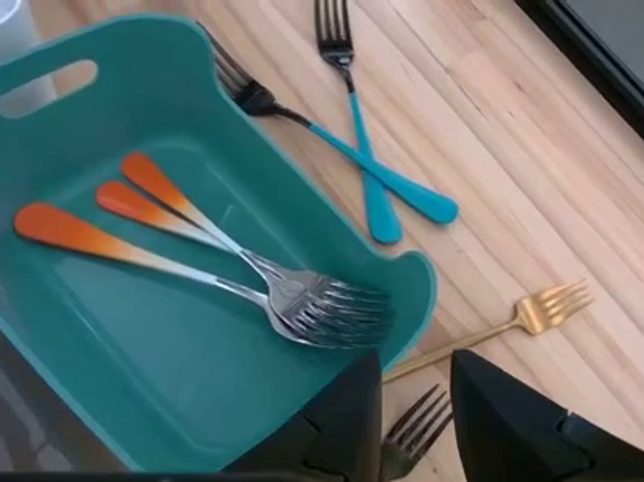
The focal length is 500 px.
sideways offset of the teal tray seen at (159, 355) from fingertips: left 0.122 m
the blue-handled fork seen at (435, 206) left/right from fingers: right 0.029 m
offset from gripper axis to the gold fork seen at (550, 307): right 0.103 m, down 0.075 m
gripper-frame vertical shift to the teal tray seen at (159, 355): down 0.070 m
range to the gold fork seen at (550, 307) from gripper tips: 0.242 m
